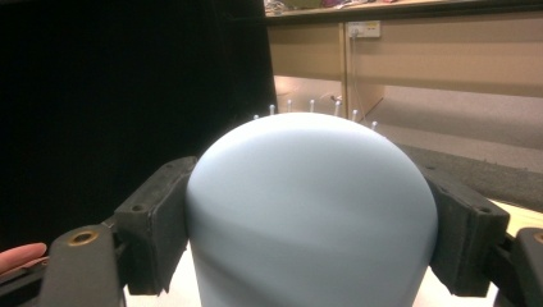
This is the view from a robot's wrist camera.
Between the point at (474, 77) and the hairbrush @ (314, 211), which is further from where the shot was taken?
point at (474, 77)
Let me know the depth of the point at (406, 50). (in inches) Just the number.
56.5
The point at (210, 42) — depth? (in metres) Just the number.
1.377
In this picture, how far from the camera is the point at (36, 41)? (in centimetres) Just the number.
89.5
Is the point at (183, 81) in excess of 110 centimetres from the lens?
Yep
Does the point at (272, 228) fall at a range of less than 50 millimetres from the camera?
Nope
